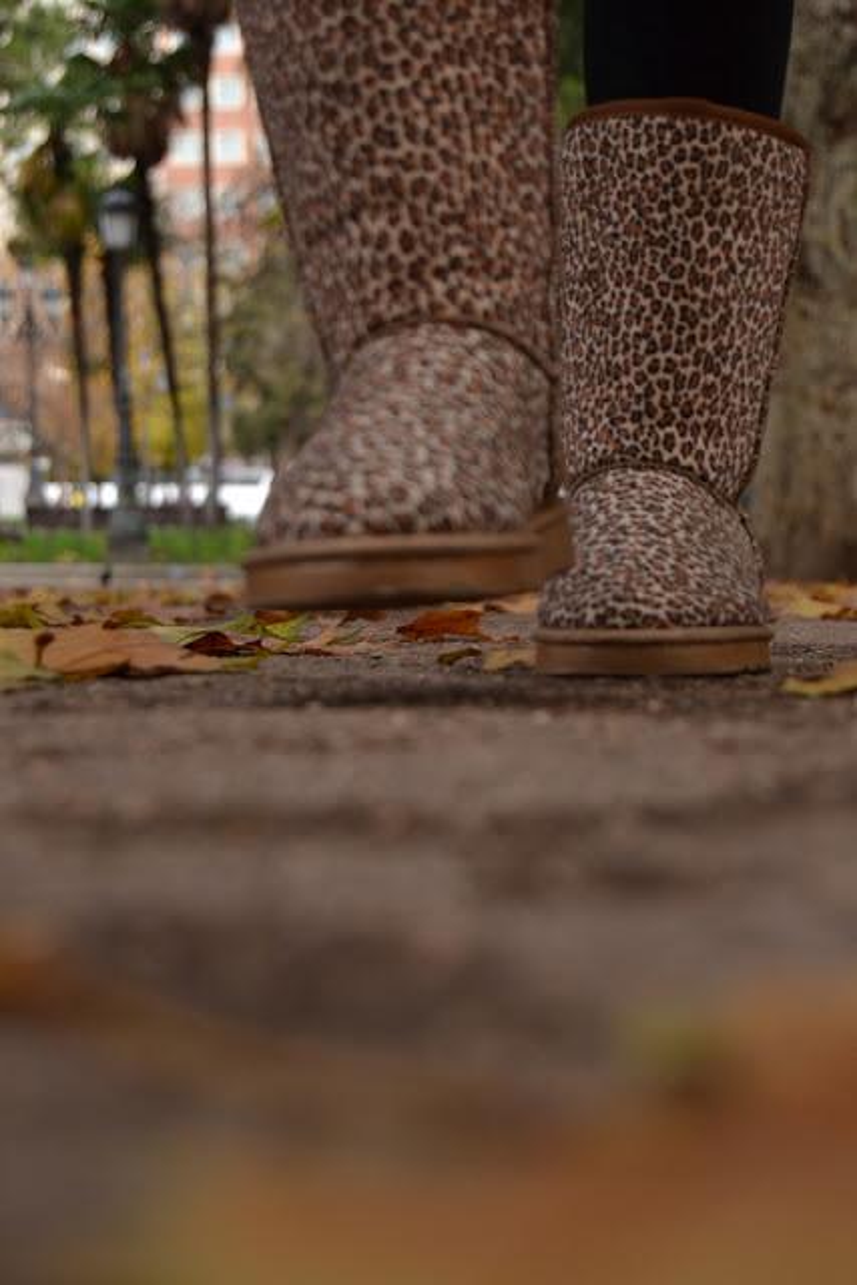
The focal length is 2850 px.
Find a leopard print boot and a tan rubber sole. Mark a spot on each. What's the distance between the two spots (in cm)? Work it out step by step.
Leopard print boot: pixel (667, 382), depth: about 160.8 cm
Tan rubber sole: pixel (410, 567), depth: about 153.2 cm
Offset across the image: about 17.9 cm
Depth offset = 160.8 - 153.2 = 7.6 cm
Total distance = sqrt(offset across the image^2 + depth offset^2) = sqrt(17.9^2 + 7.6^2) = 19.4 cm
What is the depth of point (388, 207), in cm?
155.3
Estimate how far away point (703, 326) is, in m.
1.606
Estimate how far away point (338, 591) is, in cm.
153.2
